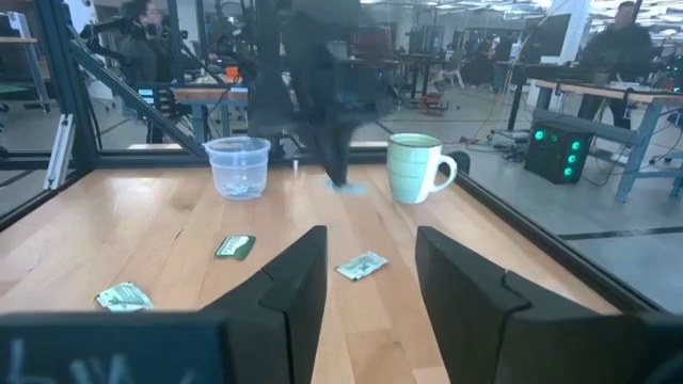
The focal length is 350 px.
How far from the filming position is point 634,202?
2969 millimetres

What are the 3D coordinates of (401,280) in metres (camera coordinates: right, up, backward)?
(0.072, -0.099, -0.397)

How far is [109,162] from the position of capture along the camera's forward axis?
71.4 cm

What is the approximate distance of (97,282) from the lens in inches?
14.63

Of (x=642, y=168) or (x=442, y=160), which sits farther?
(x=642, y=168)

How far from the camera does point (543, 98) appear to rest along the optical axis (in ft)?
12.471

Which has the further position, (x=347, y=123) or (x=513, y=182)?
(x=513, y=182)

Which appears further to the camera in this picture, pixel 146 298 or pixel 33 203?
pixel 33 203

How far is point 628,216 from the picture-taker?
271.4 centimetres

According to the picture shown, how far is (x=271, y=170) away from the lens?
2.398ft

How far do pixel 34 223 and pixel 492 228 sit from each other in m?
0.659

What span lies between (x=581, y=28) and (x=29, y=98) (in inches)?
229.08

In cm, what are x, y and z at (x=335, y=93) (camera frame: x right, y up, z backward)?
(-0.3, 11.0, -38.4)

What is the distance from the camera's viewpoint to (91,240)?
45.0 cm

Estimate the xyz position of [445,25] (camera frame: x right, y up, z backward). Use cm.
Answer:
(136.7, 215.6, -443.7)

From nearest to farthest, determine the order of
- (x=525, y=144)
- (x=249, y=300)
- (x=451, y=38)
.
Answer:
(x=249, y=300)
(x=525, y=144)
(x=451, y=38)

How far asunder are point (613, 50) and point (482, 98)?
167.9 cm

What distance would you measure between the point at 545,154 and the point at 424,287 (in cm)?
390.4

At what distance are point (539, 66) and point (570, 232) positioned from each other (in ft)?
5.404

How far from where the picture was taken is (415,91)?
472.0cm

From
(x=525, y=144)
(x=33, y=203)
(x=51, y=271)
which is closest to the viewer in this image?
(x=51, y=271)

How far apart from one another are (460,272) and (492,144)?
4587 millimetres

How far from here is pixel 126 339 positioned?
0.035 meters
